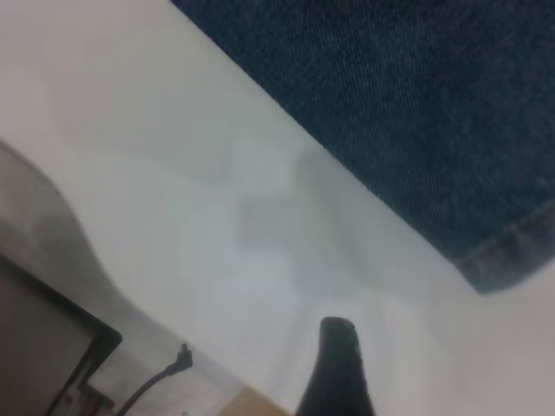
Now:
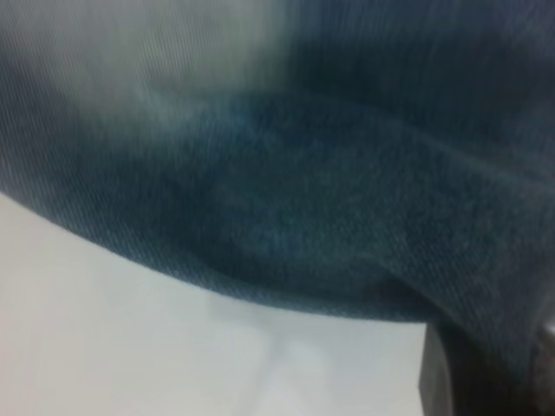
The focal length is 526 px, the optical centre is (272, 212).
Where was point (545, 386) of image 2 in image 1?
on the gripper
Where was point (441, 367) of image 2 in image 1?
on the gripper
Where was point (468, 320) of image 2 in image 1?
moved
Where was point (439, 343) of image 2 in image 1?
on the gripper
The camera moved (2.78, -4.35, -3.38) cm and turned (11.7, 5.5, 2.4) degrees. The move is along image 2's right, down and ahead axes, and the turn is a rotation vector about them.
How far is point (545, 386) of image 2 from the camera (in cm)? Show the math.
Same point in image 1: it moves with the camera, so can't triangulate
Depth by eye ≈ 10.7 cm
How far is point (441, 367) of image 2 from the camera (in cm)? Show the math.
Same point in image 1: it moves with the camera, so can't triangulate
Depth by eye ≈ 10.6 cm
